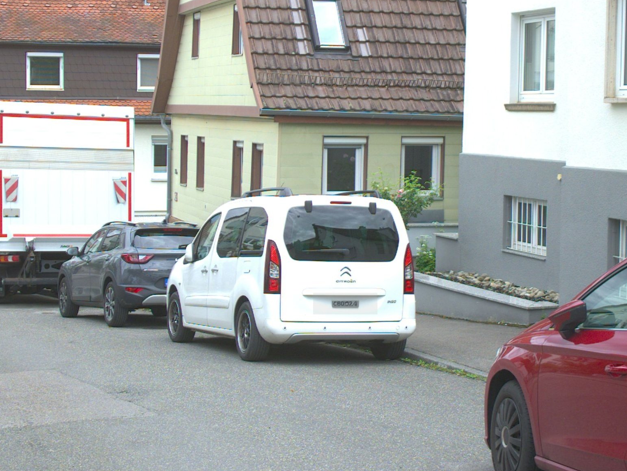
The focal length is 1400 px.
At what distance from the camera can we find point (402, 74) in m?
25.9

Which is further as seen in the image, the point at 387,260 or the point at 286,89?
the point at 286,89

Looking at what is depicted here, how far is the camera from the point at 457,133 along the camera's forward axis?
25.8 meters

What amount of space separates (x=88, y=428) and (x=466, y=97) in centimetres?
1670

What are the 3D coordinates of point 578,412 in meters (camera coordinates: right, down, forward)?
(1.27, 0.84, 6.73)

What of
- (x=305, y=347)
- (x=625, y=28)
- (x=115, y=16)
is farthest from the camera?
(x=115, y=16)

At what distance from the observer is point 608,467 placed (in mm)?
6508

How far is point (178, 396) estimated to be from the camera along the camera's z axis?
471 inches

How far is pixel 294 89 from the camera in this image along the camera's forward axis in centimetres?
2502

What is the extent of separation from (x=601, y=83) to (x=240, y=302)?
518 centimetres

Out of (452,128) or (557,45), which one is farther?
(452,128)

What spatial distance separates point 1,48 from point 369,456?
127 ft

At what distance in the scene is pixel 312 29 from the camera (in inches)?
1018

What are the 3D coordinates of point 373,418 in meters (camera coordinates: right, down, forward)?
(0.46, 1.39, 10.69)

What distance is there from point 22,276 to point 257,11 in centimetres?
645

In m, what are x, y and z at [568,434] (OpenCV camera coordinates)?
(1.28, 0.99, 7.05)

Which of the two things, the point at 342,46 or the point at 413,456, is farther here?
the point at 342,46

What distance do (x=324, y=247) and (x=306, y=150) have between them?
1077 cm

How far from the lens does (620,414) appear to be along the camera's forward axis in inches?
252

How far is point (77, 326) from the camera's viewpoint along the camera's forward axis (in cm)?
1998

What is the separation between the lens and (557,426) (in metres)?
7.02

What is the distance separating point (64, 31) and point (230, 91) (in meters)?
17.8

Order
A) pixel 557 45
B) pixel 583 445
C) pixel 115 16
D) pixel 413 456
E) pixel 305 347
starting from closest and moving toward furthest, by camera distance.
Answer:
pixel 583 445, pixel 413 456, pixel 305 347, pixel 557 45, pixel 115 16
